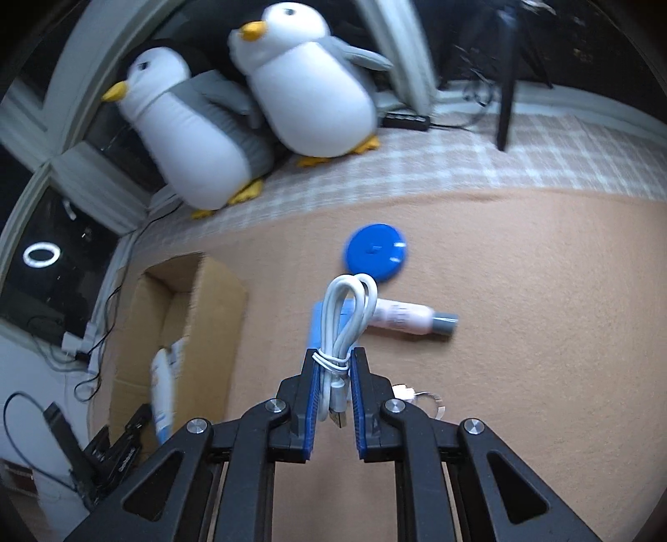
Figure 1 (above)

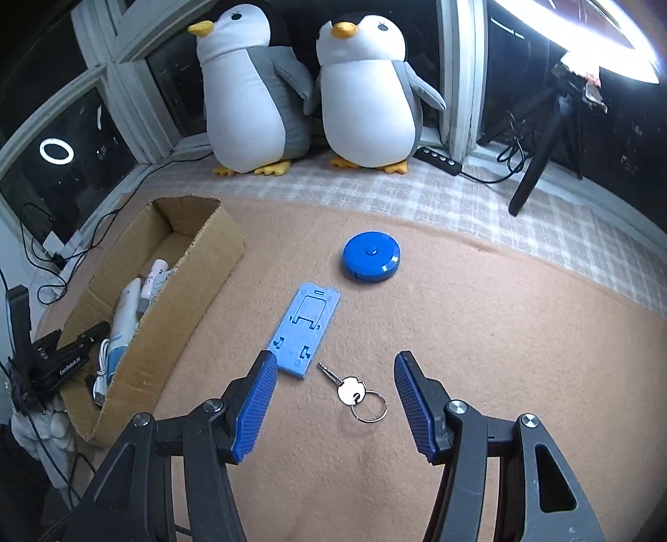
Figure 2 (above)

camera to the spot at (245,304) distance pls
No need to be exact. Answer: Roughly 0.23 m.
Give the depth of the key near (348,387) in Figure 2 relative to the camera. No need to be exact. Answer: 0.17 m from the camera.
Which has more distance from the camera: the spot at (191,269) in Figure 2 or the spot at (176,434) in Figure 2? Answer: The spot at (191,269) in Figure 2, by depth.
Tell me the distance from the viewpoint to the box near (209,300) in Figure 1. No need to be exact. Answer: About 0.20 m from the camera.
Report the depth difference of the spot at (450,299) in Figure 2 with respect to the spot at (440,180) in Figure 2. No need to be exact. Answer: Roughly -0.08 m.
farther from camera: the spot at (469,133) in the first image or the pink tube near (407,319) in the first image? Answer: the spot at (469,133) in the first image
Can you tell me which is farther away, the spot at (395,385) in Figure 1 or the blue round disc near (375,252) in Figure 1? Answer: The blue round disc near (375,252) in Figure 1 is more distant.
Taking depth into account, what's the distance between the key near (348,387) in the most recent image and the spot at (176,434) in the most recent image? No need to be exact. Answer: Around 0.13 m.
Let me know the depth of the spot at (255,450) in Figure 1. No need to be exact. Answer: 0.06 m from the camera.
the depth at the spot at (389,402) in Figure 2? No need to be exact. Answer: The camera is 0.17 m from the spot at (389,402) in Figure 2.
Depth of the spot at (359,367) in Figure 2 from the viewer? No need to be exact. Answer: Approximately 0.18 m.
